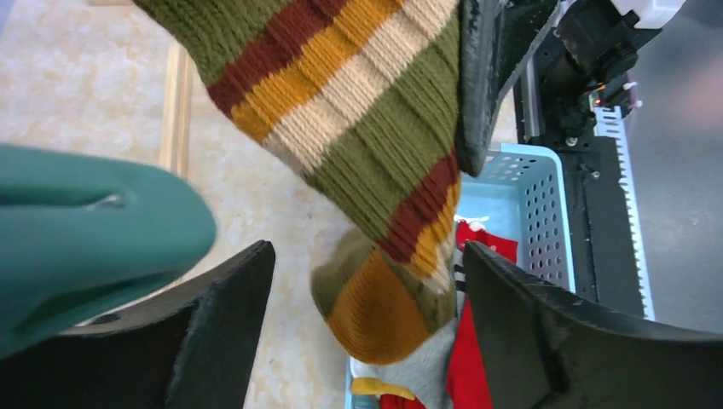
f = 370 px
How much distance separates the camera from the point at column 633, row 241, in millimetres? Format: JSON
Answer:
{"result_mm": 449}
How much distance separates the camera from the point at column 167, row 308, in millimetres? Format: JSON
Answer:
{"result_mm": 81}
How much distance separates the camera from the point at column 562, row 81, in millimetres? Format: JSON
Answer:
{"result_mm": 468}
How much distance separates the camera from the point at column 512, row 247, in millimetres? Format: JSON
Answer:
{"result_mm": 434}
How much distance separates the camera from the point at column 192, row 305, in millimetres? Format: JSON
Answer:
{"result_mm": 85}
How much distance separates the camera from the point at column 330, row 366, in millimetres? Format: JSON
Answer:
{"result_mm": 394}
